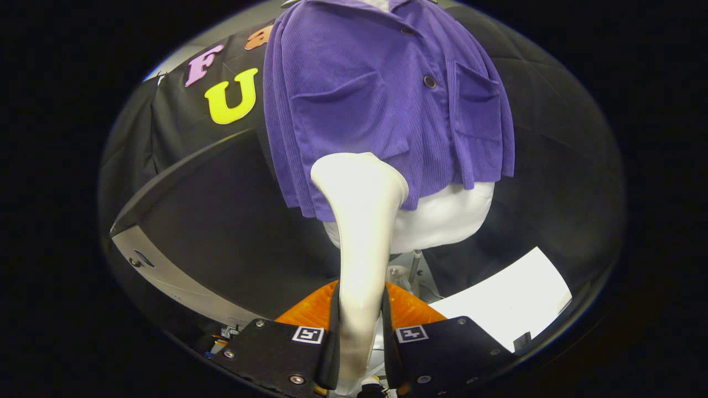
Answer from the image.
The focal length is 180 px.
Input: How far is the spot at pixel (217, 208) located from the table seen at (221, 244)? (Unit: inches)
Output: 1.8
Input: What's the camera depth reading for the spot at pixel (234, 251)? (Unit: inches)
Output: 6.9
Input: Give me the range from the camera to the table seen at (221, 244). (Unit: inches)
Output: 6.0
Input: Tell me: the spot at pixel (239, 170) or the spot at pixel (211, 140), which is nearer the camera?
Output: spot at pixel (239, 170)
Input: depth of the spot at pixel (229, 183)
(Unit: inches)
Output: 7.4
